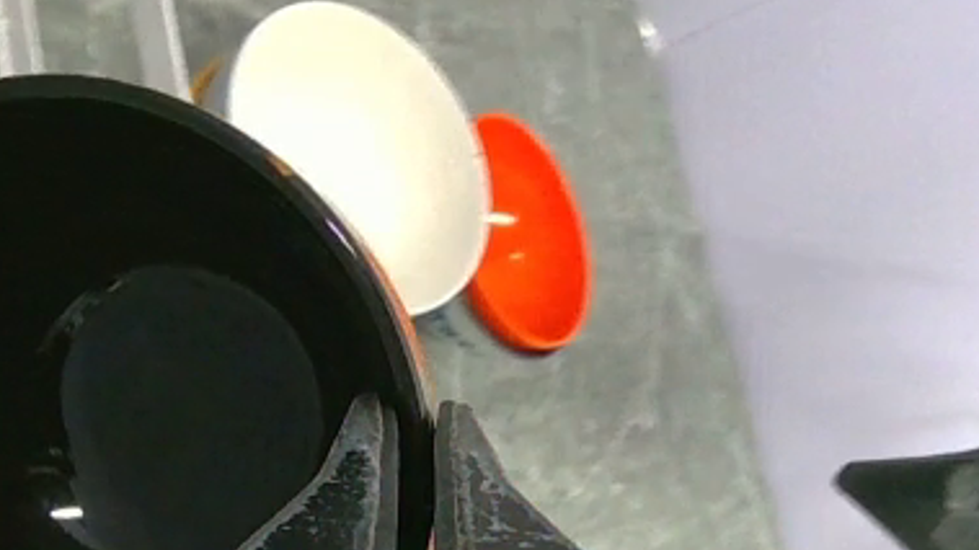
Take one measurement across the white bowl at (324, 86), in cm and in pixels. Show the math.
Real size ≈ 11.6 cm
Edges: (260, 23), (483, 249)
Size in pixels = √((483 − 260)² + (249 − 23)²) = 317 px
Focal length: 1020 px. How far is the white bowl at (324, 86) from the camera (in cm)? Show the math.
Distance = focal length × real size / size in pixels = 1020 × 11.6 / 317 = 37.3 cm
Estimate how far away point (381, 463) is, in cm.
11.6
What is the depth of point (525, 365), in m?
0.568
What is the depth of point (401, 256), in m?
0.364
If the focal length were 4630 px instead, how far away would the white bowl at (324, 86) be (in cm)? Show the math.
Distance = focal length × real size / size in pixels = 4630 × 11.6 / 317 = 169.4 cm
